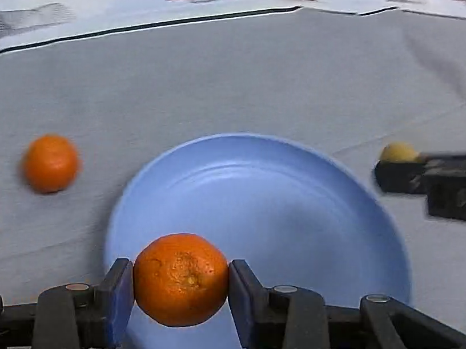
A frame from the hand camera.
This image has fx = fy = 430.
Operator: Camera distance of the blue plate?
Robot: 31.0 cm
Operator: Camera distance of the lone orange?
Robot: 28.1 cm
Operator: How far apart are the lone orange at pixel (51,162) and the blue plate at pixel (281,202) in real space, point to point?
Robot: 16.8 cm
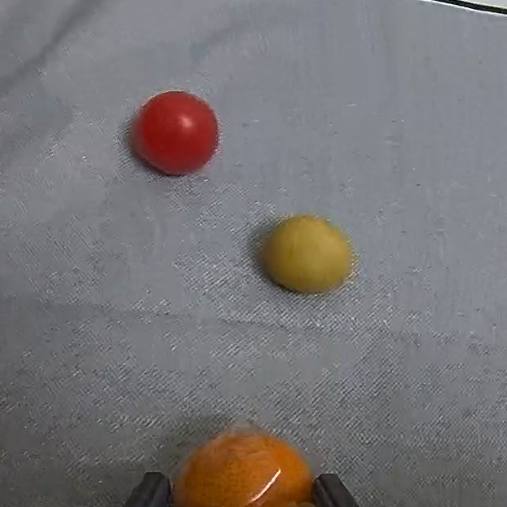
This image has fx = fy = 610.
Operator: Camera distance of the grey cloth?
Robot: 24.2 cm
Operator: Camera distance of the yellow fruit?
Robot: 20.2 cm
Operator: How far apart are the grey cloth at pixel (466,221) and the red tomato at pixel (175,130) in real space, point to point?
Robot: 12.6 cm
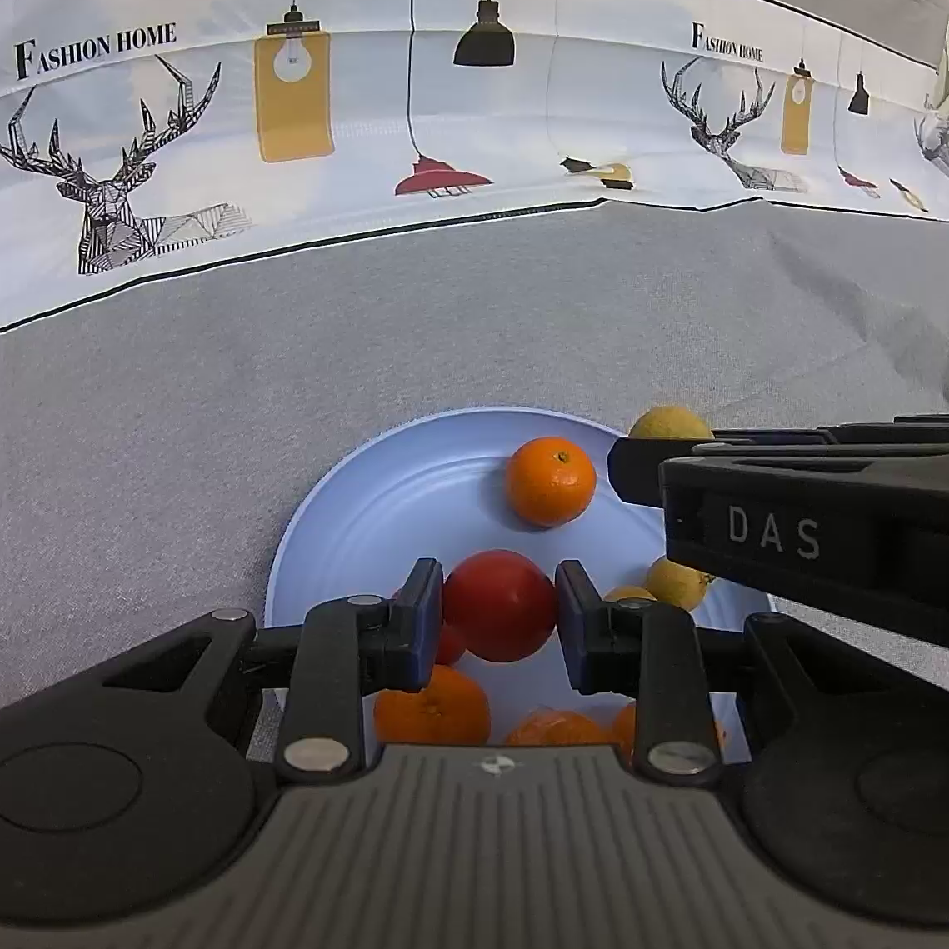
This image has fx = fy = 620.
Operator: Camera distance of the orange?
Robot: 26.3 cm
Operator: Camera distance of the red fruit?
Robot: 14.0 cm
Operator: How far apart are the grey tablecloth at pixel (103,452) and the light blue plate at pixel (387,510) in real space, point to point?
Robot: 14.5 cm
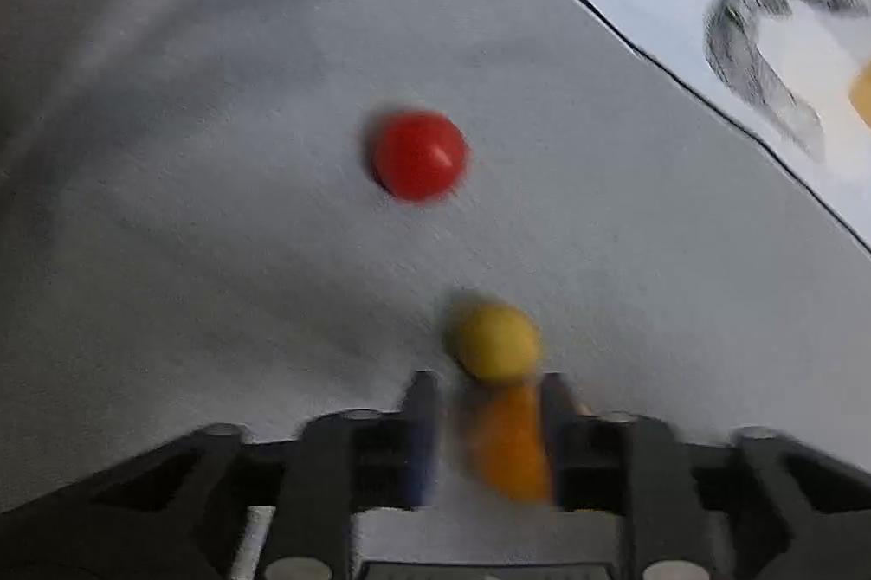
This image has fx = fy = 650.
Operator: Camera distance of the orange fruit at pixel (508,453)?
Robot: 19.4 cm
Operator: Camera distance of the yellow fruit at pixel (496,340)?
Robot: 20.8 cm
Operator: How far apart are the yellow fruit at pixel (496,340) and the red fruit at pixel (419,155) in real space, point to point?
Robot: 6.5 cm
